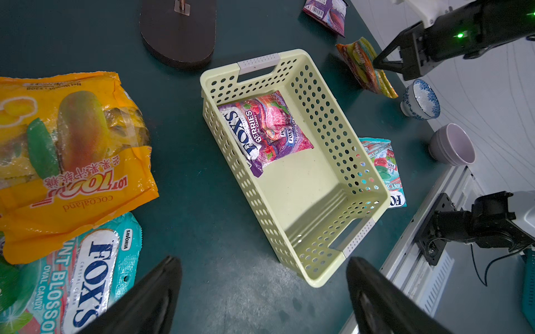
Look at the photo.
The gripper should point straight at the yellow bag @ 72,145. How far must it move in each in-plane direction, in mm? Just the number. Count right and up as positive. -202, 14
Which way should the end effector shift to line up with the teal mint bag @ 86,275, left or right? left
Vertical misalignment, gripper frame, to the teal mint bag @ 86,275: how much and which way, in mm? Just the number. Use signs: + is up. -99
